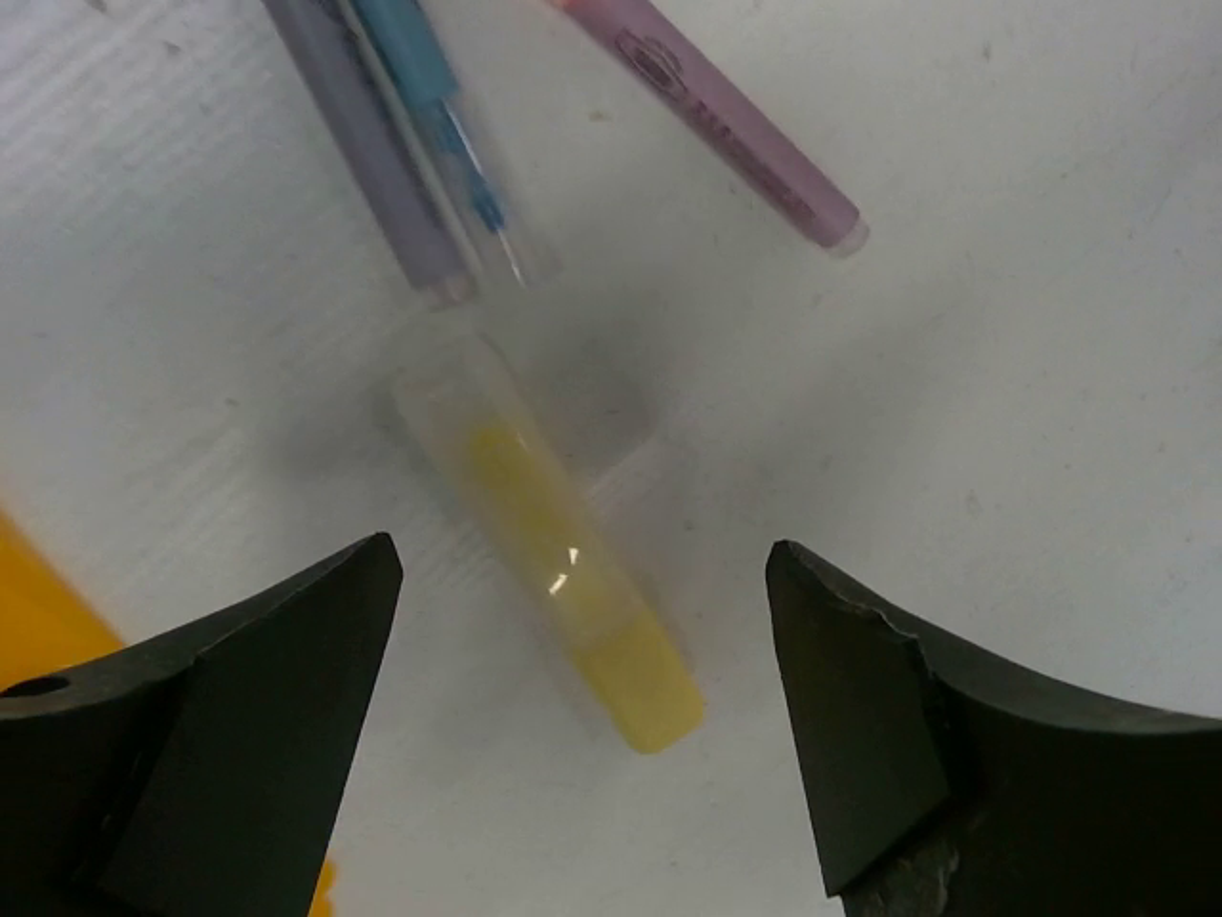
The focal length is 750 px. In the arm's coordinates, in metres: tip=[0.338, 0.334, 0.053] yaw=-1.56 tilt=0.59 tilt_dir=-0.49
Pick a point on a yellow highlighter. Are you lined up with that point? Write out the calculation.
Yellow highlighter: pixel (554, 574)
Spot straight below the gripper: (550, 504)
Error right in the image ≈ 0.001 m
Error up in the image ≈ -0.017 m
Image right, in the arm's axes = (cos(yaw), sin(yaw)) = (cos(-1.56), sin(-1.56)) = (0.011, -1.000)
Image up, in the arm's axes = (-sin(yaw), cos(yaw)) = (1.000, 0.011)
Move = error right × image right + error up × image up = 0.001 × (0.011, -1.000) + (-0.017) × (1.000, 0.011) = (-0.017, -0.001) m
Goal = tip + move = (0.338, 0.334) + (-0.017, -0.001) = (0.321, 0.333) m
Length of the move = √((-0.017)² + (-0.001)²) = 0.017 m
Lined up (within 0.02 m)? 0.017 < 0.02, so yes
